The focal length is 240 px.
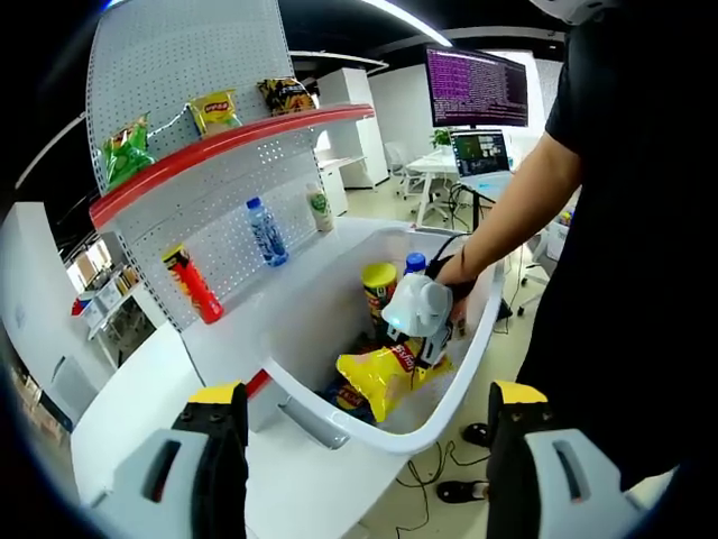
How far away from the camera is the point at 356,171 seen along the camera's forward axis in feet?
14.032

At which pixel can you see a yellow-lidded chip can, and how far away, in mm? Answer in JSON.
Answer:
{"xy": [378, 289], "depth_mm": 435}

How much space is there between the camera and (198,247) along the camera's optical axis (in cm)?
53.2

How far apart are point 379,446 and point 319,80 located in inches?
205.83

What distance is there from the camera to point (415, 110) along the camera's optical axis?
391.2cm

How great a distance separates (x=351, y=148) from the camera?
407.7 cm

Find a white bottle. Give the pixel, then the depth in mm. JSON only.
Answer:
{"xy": [322, 207], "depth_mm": 744}

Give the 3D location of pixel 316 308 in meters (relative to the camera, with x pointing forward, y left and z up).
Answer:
(0.438, 0.094, -0.067)

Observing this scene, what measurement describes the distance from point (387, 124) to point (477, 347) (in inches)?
210.05

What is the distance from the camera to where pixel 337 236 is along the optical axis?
0.741 m

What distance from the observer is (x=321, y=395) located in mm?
422

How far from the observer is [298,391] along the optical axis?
0.254 metres

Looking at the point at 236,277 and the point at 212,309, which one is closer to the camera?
the point at 212,309

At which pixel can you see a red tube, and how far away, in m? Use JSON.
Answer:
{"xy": [193, 279], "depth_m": 0.443}

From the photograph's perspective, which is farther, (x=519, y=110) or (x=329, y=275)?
(x=519, y=110)

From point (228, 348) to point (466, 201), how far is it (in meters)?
3.276

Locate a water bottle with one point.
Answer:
(267,230)

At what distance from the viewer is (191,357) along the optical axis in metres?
0.411

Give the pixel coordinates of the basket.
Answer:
(370,421)

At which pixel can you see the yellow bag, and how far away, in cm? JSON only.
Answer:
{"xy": [376, 375], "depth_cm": 31.7}

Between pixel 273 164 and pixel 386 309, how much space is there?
0.630 meters

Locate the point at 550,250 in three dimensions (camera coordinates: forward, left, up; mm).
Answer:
(1018, -1017, 121)

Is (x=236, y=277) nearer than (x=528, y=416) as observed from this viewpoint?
No
